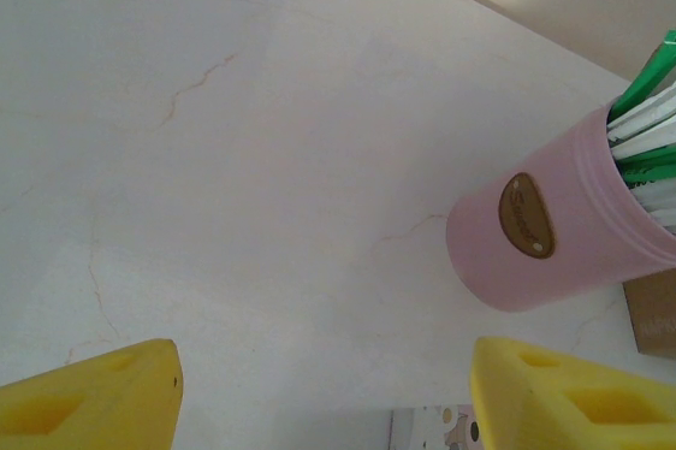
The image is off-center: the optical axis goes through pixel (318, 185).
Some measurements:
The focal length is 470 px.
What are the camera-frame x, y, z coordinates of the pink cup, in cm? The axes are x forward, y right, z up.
(28.5, 14.4, -2.6)

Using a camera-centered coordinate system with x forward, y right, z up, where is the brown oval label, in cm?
(30.4, 13.3, -2.2)

